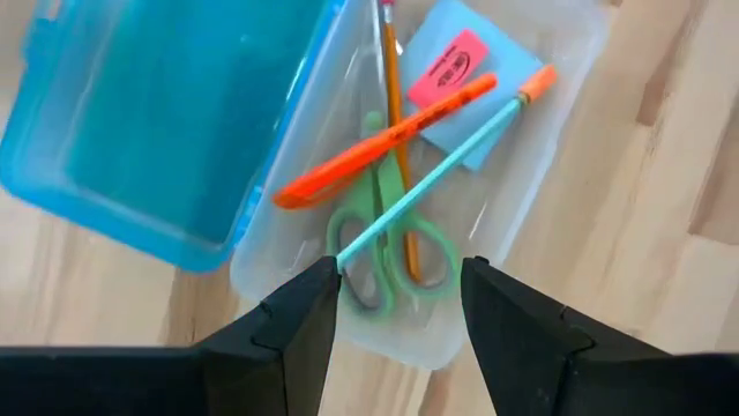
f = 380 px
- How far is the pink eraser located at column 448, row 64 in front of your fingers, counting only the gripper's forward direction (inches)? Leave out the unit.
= 5.1
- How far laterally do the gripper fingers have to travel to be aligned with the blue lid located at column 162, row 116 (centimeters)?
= left by 13.6
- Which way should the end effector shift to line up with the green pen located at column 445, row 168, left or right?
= right
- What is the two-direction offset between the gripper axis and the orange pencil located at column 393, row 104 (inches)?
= right by 0.1 and up by 1.6
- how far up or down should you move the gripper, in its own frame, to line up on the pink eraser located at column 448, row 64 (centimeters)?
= up by 6.2
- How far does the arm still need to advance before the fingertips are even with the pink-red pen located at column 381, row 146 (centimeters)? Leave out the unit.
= 10.4
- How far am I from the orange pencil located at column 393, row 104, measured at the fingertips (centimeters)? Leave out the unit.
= 13.0
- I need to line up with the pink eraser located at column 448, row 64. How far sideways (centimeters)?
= right by 3.2
